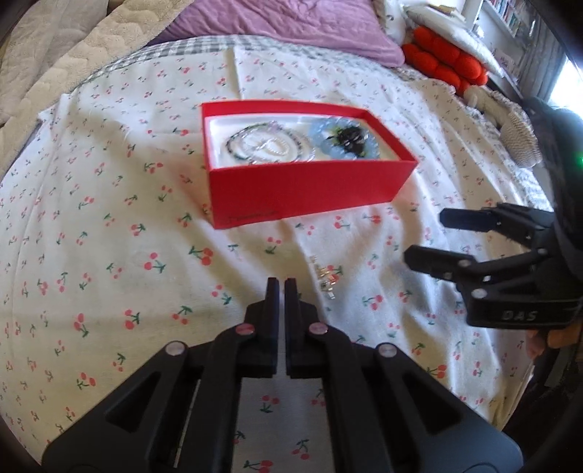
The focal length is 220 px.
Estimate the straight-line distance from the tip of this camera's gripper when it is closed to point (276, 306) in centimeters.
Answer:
3.6

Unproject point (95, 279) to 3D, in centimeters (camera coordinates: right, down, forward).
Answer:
(-13.4, 3.6, 11.7)

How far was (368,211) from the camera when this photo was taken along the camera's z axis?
195 millimetres

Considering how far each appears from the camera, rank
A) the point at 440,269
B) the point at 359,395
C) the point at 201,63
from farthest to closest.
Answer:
the point at 201,63, the point at 440,269, the point at 359,395

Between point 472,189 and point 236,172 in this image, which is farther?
point 472,189

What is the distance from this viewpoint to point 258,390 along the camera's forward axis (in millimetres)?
105

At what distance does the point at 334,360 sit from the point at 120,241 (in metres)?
0.158

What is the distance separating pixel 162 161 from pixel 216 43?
32.4 cm

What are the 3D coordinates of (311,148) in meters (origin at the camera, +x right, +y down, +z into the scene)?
(0.025, -0.066, 0.175)

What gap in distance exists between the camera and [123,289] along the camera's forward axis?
11.9 centimetres

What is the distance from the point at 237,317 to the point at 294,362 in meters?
0.070

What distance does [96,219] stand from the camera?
0.139 m

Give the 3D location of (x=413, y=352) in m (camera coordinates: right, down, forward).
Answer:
(0.101, 0.095, 0.132)

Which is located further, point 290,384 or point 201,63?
point 201,63

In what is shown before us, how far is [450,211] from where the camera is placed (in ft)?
0.524

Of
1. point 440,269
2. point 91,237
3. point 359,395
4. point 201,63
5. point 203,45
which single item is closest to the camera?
point 359,395

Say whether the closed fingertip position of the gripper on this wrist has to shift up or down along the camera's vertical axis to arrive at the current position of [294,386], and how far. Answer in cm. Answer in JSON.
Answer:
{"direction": "down", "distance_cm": 6.0}

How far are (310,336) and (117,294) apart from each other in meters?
0.127

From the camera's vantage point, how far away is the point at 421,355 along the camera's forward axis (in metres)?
0.129

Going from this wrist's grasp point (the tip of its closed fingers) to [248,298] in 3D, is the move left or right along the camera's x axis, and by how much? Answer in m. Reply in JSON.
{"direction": "left", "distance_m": 0.021}

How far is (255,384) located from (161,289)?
0.083m

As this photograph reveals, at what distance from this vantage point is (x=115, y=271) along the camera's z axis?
0.124 m

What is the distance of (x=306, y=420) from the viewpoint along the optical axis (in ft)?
0.324

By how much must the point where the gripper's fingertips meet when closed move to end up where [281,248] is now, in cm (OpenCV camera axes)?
(0.0, -2.1, 2.9)

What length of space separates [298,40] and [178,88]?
40.5 centimetres

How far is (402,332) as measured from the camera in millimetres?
141
